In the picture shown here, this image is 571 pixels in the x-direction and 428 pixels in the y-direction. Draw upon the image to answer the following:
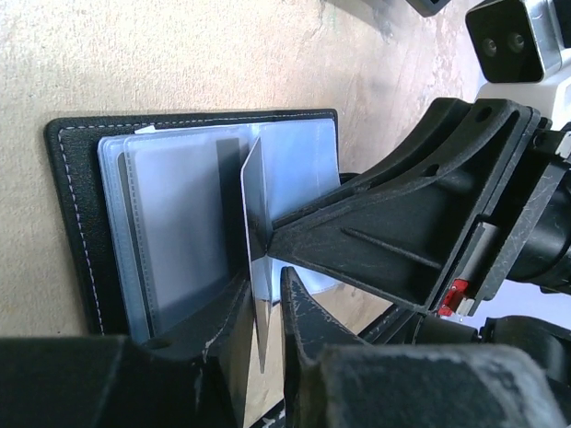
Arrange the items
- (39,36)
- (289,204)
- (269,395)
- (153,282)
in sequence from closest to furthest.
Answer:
(39,36) → (153,282) → (289,204) → (269,395)

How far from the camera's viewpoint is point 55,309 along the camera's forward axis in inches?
4.34

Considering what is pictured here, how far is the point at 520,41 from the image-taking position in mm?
162

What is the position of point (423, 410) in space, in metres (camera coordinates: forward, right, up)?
(0.030, 0.012, -0.017)

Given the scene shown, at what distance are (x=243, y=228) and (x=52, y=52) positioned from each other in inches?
3.56

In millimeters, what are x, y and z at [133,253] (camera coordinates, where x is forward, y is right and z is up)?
(118, -50, -13)

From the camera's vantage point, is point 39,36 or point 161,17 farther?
point 161,17

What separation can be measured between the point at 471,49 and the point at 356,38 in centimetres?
32.6

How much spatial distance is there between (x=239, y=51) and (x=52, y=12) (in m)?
0.07

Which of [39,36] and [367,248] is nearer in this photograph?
[39,36]

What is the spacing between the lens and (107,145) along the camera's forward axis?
0.11 m

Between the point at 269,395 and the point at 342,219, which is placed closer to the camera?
the point at 342,219

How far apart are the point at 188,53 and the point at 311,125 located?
77 mm

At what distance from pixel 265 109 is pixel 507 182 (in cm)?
11.3

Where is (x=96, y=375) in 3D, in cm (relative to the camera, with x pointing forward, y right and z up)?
(3.2, -1.7, -1.5)

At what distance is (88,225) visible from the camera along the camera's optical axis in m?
0.11

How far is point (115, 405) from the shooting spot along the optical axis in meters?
0.03

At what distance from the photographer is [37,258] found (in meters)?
0.10

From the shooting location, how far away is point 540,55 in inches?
6.21

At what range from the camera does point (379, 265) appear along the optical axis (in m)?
0.17

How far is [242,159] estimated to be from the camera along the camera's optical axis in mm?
152

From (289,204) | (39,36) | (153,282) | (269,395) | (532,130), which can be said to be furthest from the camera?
(269,395)

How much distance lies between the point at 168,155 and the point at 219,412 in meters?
0.09
